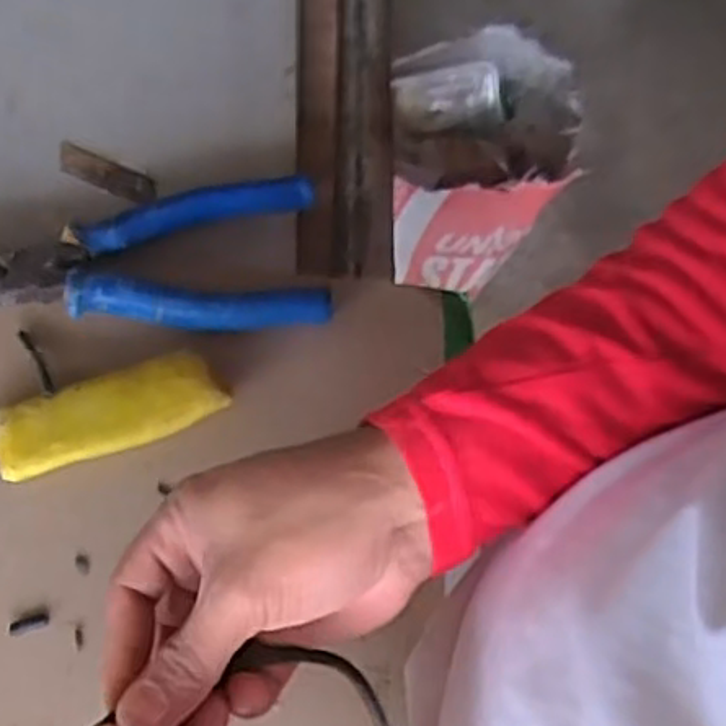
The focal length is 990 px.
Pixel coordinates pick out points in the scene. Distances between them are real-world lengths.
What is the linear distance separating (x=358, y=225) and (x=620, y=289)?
0.762 feet

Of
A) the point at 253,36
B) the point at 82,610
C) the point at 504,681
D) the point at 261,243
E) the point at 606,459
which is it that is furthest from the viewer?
the point at 253,36

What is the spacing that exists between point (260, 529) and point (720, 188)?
194 millimetres

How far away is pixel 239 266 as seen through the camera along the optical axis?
49.9 cm

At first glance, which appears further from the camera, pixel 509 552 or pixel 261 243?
pixel 261 243

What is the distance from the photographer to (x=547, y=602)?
0.312 metres

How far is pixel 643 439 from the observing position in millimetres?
348

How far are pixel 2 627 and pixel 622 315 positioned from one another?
0.286 m

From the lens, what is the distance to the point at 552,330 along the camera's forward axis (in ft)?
1.128

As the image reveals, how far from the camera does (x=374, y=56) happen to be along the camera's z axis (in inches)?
24.06

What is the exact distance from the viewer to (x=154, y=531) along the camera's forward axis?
34.8 cm

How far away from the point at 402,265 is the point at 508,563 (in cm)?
83.4

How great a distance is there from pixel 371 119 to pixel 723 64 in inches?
55.67

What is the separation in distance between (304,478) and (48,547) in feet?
0.569

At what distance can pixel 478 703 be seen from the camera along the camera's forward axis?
1.077 ft

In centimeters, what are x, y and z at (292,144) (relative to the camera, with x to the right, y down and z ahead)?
(-4.1, -12.3, 56.0)

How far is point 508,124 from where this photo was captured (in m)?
1.220

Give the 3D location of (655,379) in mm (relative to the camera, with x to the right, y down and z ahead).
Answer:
(92, 6, 337)

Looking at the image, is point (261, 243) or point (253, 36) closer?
point (261, 243)

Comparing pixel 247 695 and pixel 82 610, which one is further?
pixel 82 610

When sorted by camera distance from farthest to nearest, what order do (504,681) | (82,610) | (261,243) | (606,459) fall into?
(261,243) > (82,610) > (606,459) > (504,681)

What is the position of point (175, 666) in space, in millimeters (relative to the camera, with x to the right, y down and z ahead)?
(-62, 100, 320)

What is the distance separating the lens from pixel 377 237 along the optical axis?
556mm
